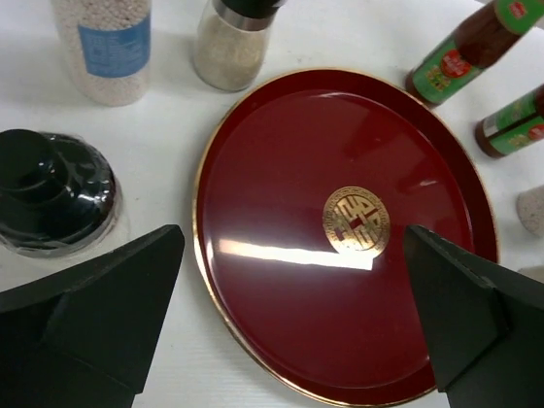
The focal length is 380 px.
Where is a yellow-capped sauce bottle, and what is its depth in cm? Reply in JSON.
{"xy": [489, 33], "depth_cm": 34.1}
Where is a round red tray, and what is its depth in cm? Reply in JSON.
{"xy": [318, 169], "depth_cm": 35.7}
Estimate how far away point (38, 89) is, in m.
0.289
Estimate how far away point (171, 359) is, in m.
0.266
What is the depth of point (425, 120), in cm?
41.0
